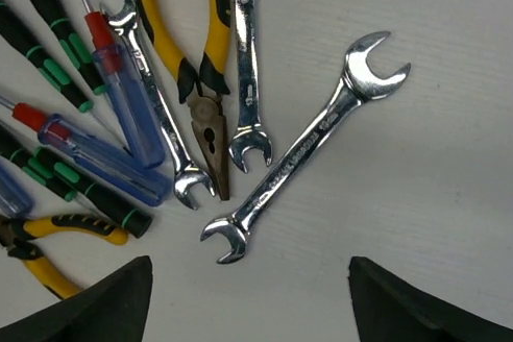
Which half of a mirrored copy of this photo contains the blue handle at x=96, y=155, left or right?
Right

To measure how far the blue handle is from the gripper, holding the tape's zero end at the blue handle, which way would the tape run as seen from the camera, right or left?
Right

